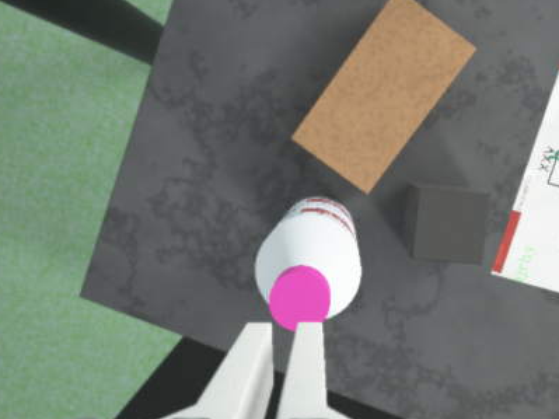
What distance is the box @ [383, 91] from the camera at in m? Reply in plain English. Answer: I'd say 0.345 m.
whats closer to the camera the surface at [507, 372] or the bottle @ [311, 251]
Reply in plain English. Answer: The bottle @ [311, 251], I think.
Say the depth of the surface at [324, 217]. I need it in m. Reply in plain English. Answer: Roughly 0.287 m from the viewpoint.
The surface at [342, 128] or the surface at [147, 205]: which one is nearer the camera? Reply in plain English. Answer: It's the surface at [342, 128].
